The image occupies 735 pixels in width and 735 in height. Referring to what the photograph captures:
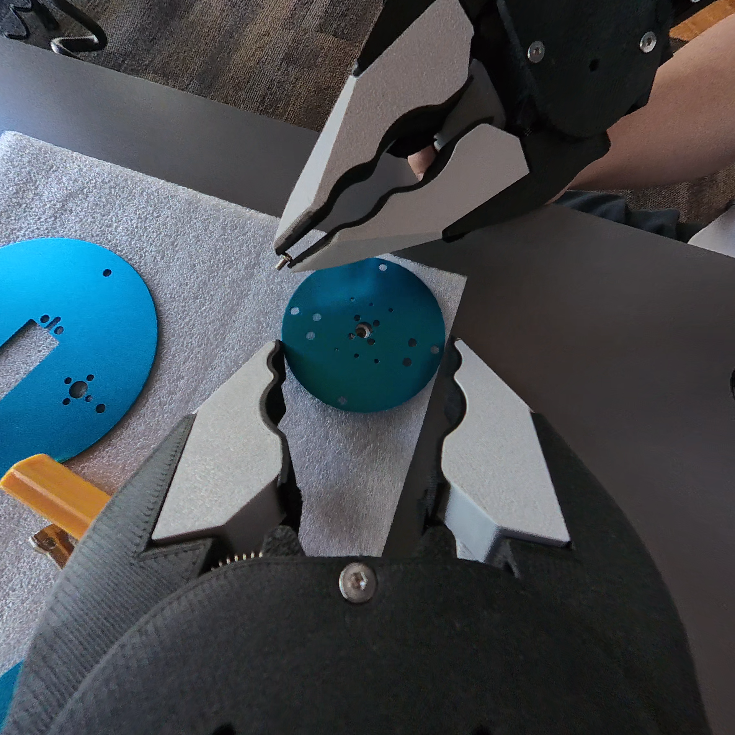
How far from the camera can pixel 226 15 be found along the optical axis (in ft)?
3.828

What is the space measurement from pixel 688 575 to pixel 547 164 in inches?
7.45

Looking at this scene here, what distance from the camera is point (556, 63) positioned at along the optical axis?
0.108 meters

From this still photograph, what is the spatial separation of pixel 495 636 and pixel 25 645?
0.614 feet

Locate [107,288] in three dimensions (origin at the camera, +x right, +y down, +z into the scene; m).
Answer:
(-0.133, -0.041, 0.158)

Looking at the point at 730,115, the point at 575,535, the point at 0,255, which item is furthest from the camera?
the point at 730,115

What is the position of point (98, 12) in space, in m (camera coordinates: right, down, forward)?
(-0.998, -1.319, 1.145)

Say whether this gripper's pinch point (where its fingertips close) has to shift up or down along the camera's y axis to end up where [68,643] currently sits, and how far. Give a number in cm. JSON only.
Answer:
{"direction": "down", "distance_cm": 5.7}

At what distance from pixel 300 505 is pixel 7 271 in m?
0.191

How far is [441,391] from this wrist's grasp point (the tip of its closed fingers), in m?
0.046

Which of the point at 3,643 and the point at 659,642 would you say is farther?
the point at 3,643

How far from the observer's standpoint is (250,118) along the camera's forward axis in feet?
0.631

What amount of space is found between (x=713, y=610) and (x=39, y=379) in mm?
323

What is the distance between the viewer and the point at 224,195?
0.178 metres

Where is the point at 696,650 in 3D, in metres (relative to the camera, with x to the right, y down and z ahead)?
(0.141, 0.121, 0.132)

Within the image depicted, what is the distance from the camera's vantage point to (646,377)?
160mm

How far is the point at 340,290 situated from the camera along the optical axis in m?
0.154

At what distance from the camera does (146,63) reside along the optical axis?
3.607ft

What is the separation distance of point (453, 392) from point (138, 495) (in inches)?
3.49

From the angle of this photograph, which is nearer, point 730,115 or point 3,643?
point 3,643

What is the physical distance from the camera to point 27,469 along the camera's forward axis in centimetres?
12.3

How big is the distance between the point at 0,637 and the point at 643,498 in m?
0.282

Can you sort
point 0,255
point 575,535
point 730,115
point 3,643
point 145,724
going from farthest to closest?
point 730,115, point 0,255, point 3,643, point 575,535, point 145,724

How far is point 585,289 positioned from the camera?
171mm

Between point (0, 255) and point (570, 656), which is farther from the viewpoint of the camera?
point (0, 255)

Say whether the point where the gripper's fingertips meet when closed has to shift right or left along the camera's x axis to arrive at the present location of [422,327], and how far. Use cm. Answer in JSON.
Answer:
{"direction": "right", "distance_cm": 2.7}

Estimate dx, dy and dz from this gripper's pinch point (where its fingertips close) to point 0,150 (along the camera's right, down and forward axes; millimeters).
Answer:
(-209, -109, 23)
